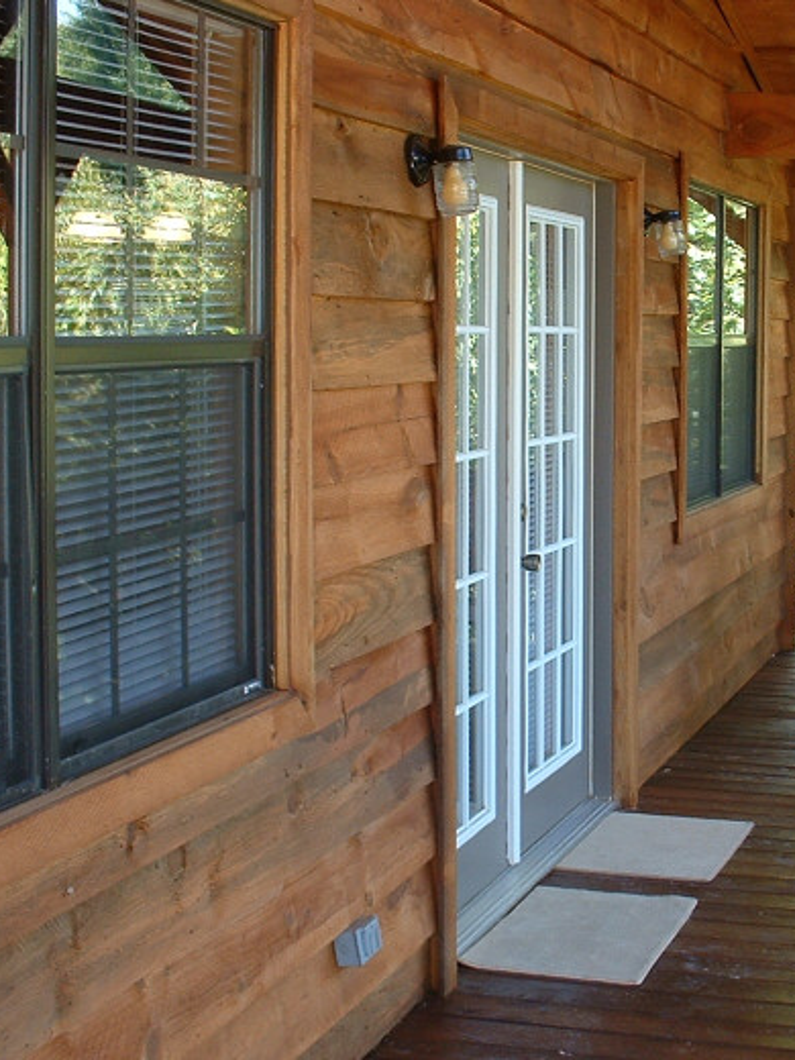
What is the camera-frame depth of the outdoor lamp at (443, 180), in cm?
379.3
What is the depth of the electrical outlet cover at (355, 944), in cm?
356.5
